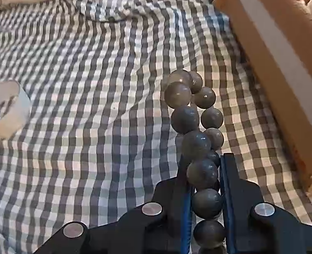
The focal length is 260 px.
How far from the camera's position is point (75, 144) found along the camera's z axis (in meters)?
0.285

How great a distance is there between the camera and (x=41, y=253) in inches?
2.45

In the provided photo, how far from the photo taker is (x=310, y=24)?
5.27 inches

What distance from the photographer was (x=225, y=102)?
0.282m

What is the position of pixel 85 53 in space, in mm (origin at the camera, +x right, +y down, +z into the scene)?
(-112, -108, 374)

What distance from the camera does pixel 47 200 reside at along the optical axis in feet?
0.831

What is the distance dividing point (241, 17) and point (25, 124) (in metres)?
0.302

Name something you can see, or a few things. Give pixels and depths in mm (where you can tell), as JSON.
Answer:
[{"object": "ring", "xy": [3, 115]}, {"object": "bead bracelet", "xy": [197, 143]}, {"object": "cardboard box", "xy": [290, 73], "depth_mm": 178}]

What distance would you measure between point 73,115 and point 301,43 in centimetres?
26.3

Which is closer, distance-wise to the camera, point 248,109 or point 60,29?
point 248,109

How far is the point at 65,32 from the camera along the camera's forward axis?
41.4 centimetres

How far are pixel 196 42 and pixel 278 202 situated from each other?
0.775ft

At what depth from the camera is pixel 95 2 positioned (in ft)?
1.414

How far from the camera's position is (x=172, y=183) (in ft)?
0.325

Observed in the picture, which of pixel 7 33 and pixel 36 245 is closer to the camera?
pixel 36 245

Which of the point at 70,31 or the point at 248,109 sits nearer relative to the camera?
the point at 248,109

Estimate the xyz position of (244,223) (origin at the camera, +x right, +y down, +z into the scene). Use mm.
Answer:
(26, 31, 74)

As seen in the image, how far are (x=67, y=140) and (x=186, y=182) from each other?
224 millimetres
